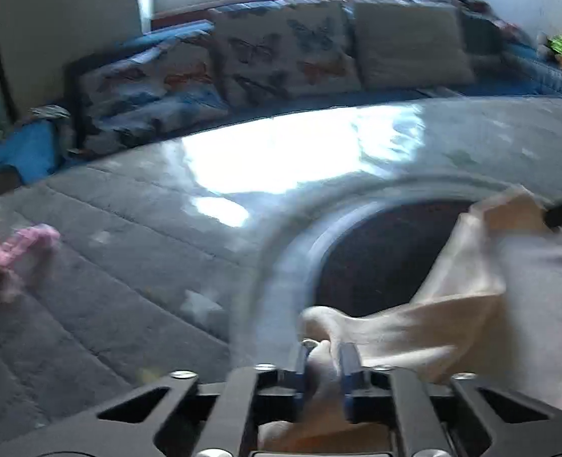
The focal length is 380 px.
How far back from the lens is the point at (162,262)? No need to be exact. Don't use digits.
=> Twenty-seven centimetres.
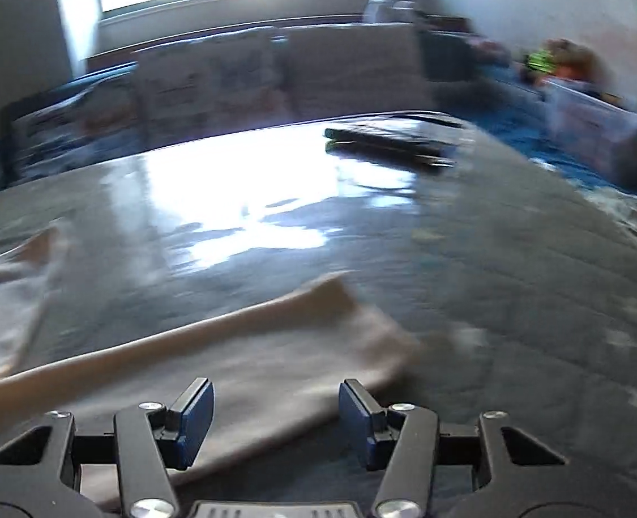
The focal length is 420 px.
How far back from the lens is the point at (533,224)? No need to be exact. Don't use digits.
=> Thirty-one centimetres.
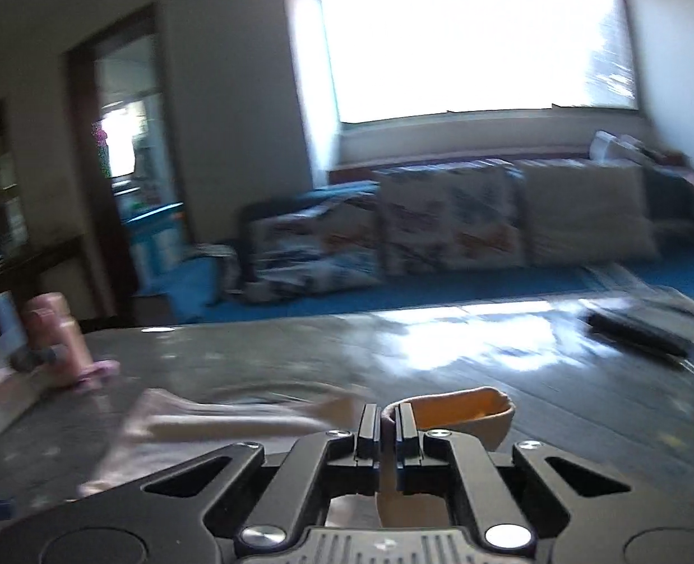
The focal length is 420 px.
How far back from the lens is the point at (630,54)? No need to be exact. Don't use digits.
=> Two hundred five centimetres.
